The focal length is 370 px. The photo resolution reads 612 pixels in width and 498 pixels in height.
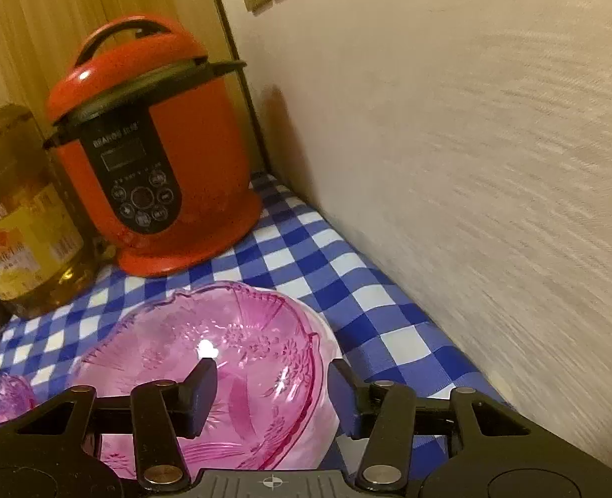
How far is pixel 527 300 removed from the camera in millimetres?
167

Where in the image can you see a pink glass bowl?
(223, 356)

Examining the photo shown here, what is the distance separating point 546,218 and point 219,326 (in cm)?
23.2

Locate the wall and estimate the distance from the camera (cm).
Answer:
[498, 157], 15.6 cm

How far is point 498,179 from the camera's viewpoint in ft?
0.530

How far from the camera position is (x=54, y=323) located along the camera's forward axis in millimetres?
373

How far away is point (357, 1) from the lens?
0.199m

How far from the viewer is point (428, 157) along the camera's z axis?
0.211 m

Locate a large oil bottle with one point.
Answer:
[4, 222]

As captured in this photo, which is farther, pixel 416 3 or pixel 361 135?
pixel 361 135

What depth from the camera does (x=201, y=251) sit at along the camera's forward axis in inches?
15.97

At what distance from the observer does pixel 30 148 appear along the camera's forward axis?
1.156 feet

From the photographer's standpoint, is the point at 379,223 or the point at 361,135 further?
the point at 379,223

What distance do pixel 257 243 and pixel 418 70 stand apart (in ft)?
0.907

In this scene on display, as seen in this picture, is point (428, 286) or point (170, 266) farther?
point (170, 266)

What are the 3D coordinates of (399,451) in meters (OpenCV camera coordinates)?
(0.019, 0.038, 0.063)

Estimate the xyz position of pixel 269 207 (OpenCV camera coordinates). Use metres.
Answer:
(-0.048, -0.055, 0.484)

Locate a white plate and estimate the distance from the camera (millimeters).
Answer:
(325, 436), 168 millimeters

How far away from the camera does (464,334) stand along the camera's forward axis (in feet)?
0.777

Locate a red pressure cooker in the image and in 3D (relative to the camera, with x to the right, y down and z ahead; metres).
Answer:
[158,172], at (-0.140, -0.076, 0.335)

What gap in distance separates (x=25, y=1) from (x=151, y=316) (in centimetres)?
53.1

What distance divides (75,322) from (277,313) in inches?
10.86
